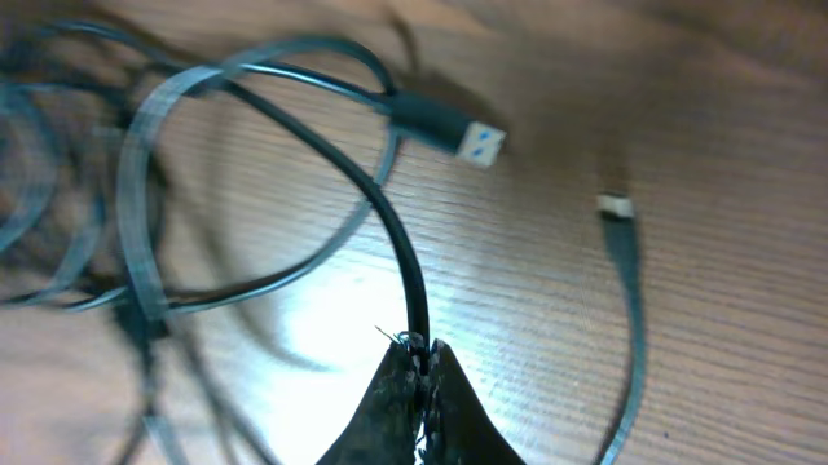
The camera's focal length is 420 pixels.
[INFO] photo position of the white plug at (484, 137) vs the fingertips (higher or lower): higher
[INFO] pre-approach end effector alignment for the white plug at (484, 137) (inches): 1.1 right, 1.5 up
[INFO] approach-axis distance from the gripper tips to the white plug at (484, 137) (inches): 3.3
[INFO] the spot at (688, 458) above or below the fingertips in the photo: below
